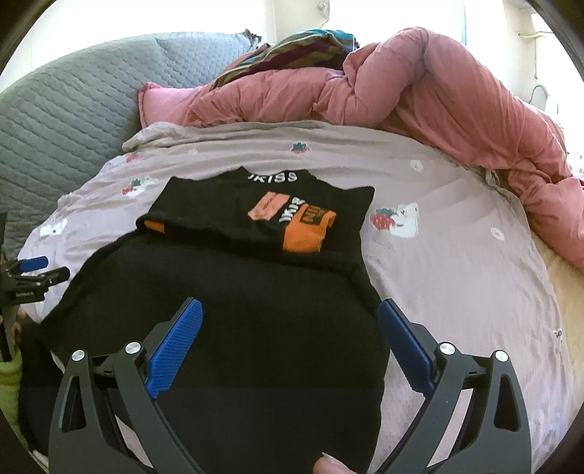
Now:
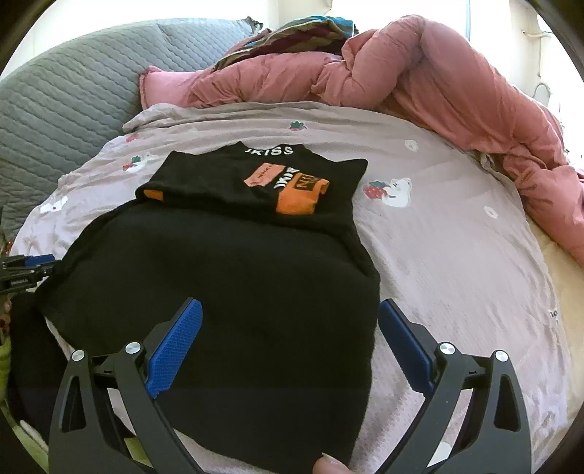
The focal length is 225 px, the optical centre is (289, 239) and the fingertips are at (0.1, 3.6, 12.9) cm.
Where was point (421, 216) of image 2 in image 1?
[429, 246]
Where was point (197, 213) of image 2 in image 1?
[200, 250]
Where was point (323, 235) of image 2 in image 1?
[331, 274]
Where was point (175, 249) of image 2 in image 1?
[180, 292]
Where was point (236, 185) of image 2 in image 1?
[240, 219]
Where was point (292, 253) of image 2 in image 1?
[301, 298]
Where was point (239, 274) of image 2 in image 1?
[248, 320]
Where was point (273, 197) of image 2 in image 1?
[279, 233]
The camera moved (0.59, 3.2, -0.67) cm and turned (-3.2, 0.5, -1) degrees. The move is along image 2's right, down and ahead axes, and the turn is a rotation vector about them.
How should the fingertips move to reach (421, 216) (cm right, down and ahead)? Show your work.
Same point in image 1: (429, 246)
Lens distortion: too large to triangulate
Estimated depth ≈ 29.2 cm
Right of the camera ≈ 19.5 cm
Down from the camera ≈ -3.4 cm
Offset = (right, down, depth) - fingertips = (19.5, -3.4, 29.2) - (0.1, 3.6, 12.9) = (19.4, -7.0, 16.3) cm
Between the fingers? no
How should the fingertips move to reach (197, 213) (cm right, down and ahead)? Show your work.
Same point in image 1: (200, 250)
Lens distortion: too large to triangulate
Estimated depth ≈ 28.8 cm
Right of the camera ≈ -12.7 cm
Down from the camera ≈ -3.5 cm
Offset = (right, down, depth) - fingertips = (-12.7, -3.5, 28.8) - (0.1, 3.6, 12.9) = (-12.8, -7.1, 15.9) cm
Between the fingers? no
